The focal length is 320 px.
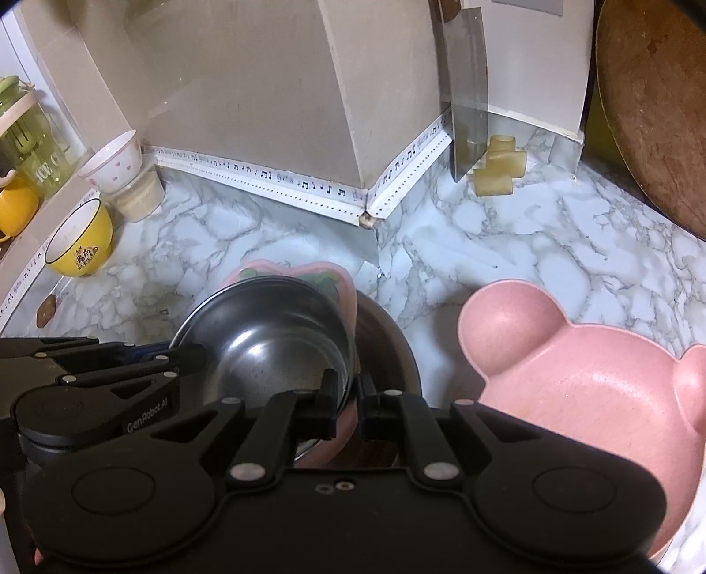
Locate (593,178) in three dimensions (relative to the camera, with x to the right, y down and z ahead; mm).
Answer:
(318, -157, 313)

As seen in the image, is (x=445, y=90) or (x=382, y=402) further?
(x=445, y=90)

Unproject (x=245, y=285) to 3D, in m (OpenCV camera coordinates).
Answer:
(-0.060, -0.009, 0.188)

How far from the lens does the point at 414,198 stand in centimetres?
29.1

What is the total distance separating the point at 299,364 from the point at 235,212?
263 millimetres

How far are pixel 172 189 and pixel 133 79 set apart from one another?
0.675ft

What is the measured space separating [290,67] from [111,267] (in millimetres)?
393

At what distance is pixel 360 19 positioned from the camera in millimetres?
152

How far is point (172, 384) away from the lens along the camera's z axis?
5.25 inches

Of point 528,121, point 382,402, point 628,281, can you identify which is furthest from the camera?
point 528,121

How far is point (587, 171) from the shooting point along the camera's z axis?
321 millimetres

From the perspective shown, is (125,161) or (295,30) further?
(125,161)

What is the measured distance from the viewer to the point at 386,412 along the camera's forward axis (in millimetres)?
97

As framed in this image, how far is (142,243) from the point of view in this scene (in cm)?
40.3

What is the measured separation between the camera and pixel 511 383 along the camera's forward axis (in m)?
0.177

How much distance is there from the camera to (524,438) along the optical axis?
6.8cm

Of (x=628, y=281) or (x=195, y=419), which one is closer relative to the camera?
(x=195, y=419)

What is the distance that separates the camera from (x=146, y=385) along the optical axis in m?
0.122

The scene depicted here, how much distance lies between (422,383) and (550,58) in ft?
1.176

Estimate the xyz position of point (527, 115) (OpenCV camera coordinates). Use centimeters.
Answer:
(21.8, -22.2, 30.5)

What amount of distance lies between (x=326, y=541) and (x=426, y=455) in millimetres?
30

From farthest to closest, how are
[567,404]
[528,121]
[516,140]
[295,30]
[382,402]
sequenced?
[516,140] > [528,121] > [567,404] > [295,30] > [382,402]

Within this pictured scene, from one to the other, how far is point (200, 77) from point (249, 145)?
0.087m
